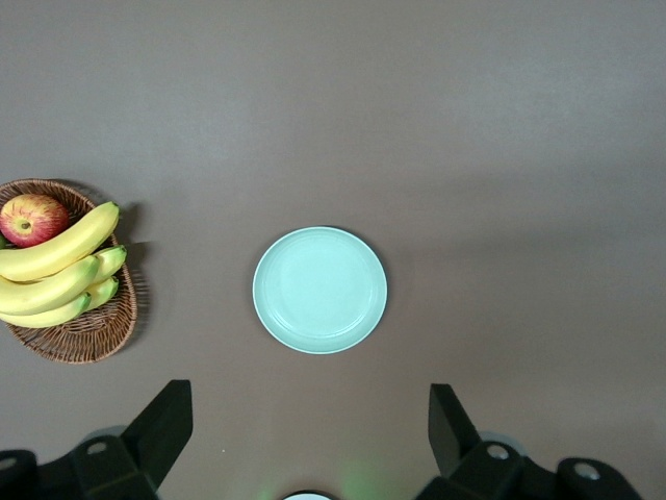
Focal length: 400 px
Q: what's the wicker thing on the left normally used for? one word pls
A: Storage
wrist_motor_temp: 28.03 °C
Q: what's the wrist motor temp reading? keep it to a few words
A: 28.03 °C
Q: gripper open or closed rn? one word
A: Open
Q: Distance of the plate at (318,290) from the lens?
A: around 24.4 inches
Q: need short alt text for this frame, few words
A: Fruit basket and teal plate on grey surface
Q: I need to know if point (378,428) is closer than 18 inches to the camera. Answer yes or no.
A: no
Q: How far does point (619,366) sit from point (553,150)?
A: around 15.0 inches
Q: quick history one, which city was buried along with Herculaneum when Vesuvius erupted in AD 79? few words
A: Pompeii
